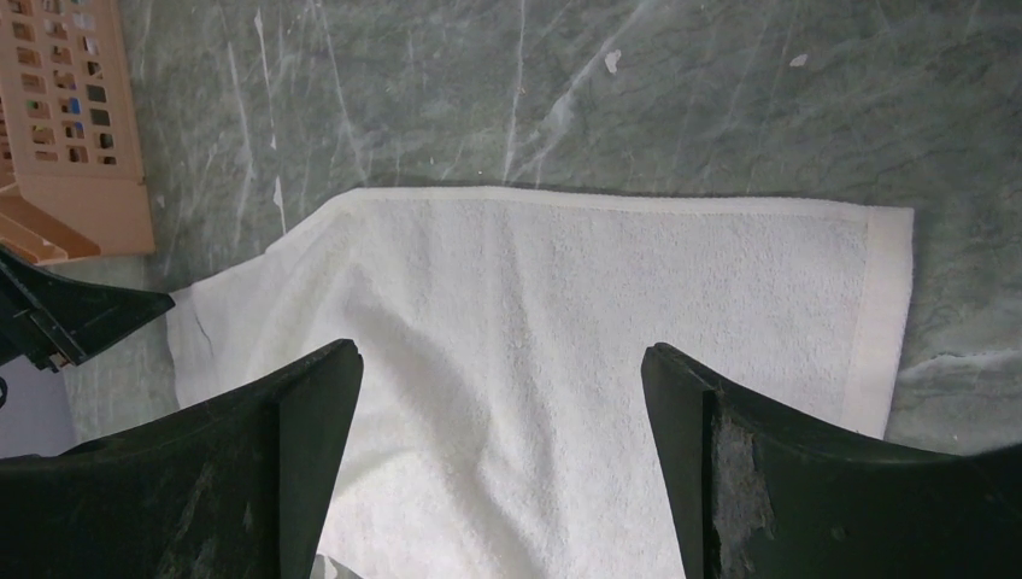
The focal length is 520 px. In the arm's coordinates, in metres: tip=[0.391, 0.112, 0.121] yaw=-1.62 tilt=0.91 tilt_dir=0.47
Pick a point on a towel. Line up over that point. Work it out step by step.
Towel: at (501, 292)
Spot straight below the gripper: (639, 305)
Error right in the image ~ -0.076 m
Error up in the image ~ 0.001 m
Image right, in the arm's axes = (cos(yaw), sin(yaw)) = (cos(-1.62), sin(-1.62)) = (-0.049, -0.999)
Image up, in the arm's axes = (-sin(yaw), cos(yaw)) = (0.999, -0.049)
Move = error right * image right + error up * image up = -0.076 * (-0.049, -0.999) + 0.001 * (0.999, -0.049) = (0.005, 0.076) m
Goal = tip + move = (0.391, 0.112) + (0.005, 0.076) = (0.396, 0.188) m
Distance to move = sqrt(0.005**2 + 0.076**2) = 0.076 m
Lined up already (within 0.02 m)? 0.076 >= 0.02, so no
